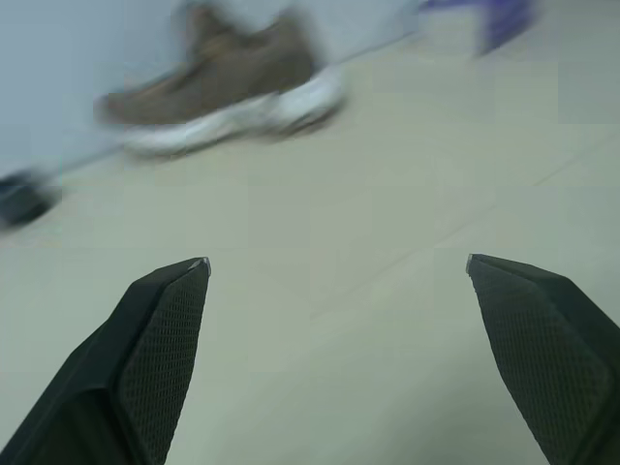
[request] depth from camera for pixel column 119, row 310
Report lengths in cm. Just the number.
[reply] 6.9
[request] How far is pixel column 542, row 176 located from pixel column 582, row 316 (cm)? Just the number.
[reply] 23.8
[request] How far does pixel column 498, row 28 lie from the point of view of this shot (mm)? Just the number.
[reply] 464
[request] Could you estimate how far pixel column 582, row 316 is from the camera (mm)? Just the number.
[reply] 66
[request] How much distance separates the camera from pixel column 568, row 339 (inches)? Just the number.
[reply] 2.5
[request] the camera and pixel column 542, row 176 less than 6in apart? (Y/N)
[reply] N
